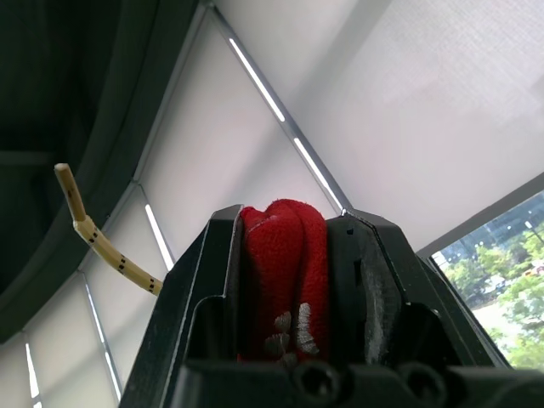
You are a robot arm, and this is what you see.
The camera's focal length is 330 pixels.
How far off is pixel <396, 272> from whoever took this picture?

around 0.067 meters

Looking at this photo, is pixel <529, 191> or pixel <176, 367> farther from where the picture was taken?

pixel <529, 191>

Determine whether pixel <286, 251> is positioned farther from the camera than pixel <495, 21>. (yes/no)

no

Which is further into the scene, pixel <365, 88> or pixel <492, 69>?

pixel <365, 88>

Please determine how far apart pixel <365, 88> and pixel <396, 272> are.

around 0.968 meters

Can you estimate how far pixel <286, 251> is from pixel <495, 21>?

around 0.886 meters

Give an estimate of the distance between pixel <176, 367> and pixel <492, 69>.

around 0.906 meters

